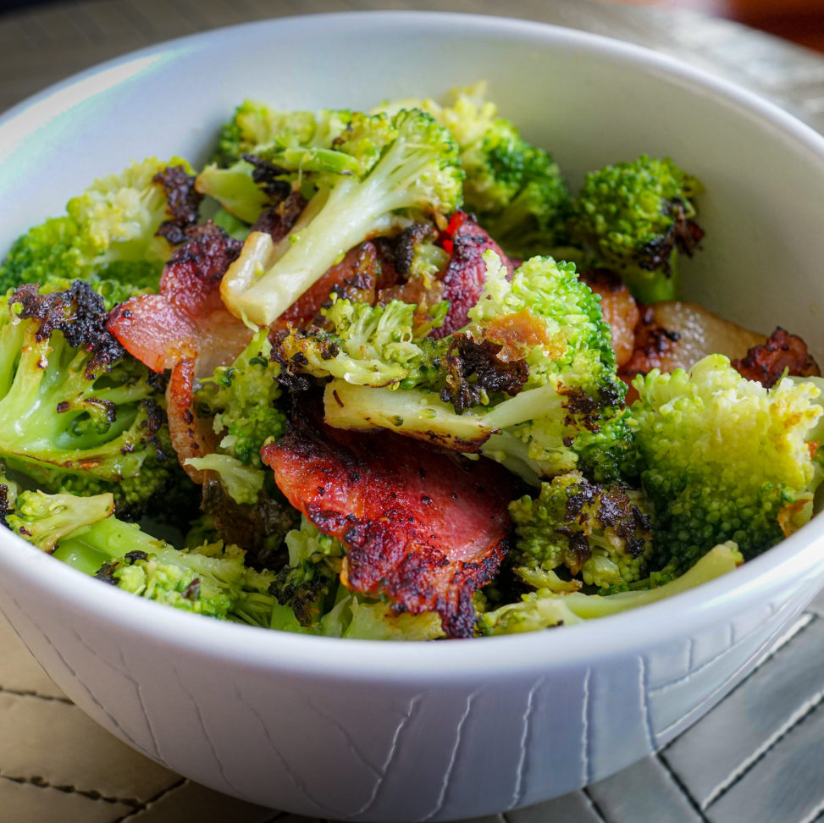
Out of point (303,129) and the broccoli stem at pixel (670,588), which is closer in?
The broccoli stem at pixel (670,588)
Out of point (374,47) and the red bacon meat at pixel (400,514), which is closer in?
The red bacon meat at pixel (400,514)
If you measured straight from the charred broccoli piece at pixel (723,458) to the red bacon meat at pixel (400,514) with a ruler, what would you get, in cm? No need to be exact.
6 cm
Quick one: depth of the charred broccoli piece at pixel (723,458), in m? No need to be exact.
0.25 m
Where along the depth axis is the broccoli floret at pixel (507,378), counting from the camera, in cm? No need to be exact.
24 cm
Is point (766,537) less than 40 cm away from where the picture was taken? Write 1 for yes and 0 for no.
1
